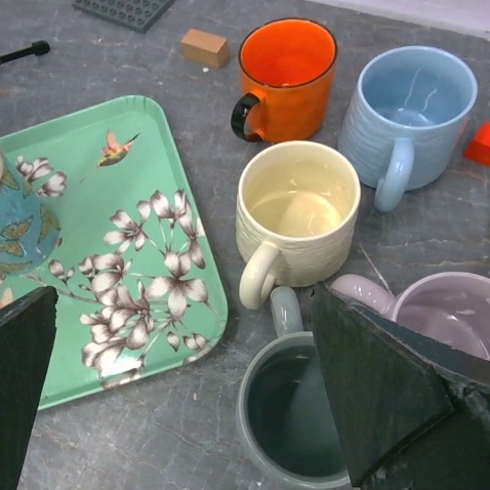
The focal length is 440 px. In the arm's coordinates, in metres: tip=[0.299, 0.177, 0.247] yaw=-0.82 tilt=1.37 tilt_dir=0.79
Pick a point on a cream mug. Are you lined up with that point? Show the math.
Cream mug: pixel (299, 190)
Where the gripper would land if it went straight down: (231, 400)
Offset right in the picture ≈ 0.074 m
Offset up in the picture ≈ 0.184 m
Picture right, in the arm's axes = (cos(yaw), sin(yaw)) = (cos(-0.82), sin(-0.82)) = (0.682, -0.731)
Picture up, in the arm's axes = (-sin(yaw), cos(yaw)) = (0.731, 0.682)
Move = offset right · picture right + offset up · picture up = 0.074 · (0.682, -0.731) + 0.184 · (0.731, 0.682) = (0.185, 0.071) m
New position = tip + move = (0.299, 0.177) + (0.185, 0.071) = (0.484, 0.248) m
Distance to move = √(0.185² + 0.071²) = 0.198 m
Lined up (within 0.02 m)? 0.198 ≥ 0.02, so no
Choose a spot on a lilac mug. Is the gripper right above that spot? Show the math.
Lilac mug: pixel (456, 308)
Where the gripper would land if it went straight down: (231, 400)
Offset right in the picture ≈ 0.175 m
Offset up in the picture ≈ 0.058 m
Picture right, in the arm's axes = (cos(yaw), sin(yaw)) = (cos(-0.82), sin(-0.82)) = (0.682, -0.731)
Picture up, in the arm's axes = (-sin(yaw), cos(yaw)) = (0.731, 0.682)
Move = offset right · picture right + offset up · picture up = 0.175 · (0.682, -0.731) + 0.058 · (0.731, 0.682) = (0.162, -0.088) m
New position = tip + move = (0.299, 0.177) + (0.162, -0.088) = (0.461, 0.089) m
Distance to move = √(0.162² + (-0.088)²) = 0.184 m
Lined up (within 0.02 m)? 0.184 ≥ 0.02, so no
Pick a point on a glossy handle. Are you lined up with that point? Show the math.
Glossy handle: pixel (393, 182)
Where the gripper would land if it went straight down: (231, 400)
Offset right in the picture ≈ 0.138 m
Offset up in the picture ≈ 0.150 m
Picture right, in the arm's axes = (cos(yaw), sin(yaw)) = (cos(-0.82), sin(-0.82)) = (0.682, -0.731)
Picture up, in the arm's axes = (-sin(yaw), cos(yaw)) = (0.731, 0.682)
Move = offset right · picture right + offset up · picture up = 0.138 · (0.682, -0.731) + 0.150 · (0.731, 0.682) = (0.204, 0.001) m
New position = tip + move = (0.299, 0.177) + (0.204, 0.001) = (0.503, 0.178) m
Distance to move = √(0.204² + 0.001²) = 0.204 m
Lined up (within 0.02 m)? 0.204 ≥ 0.02, so no
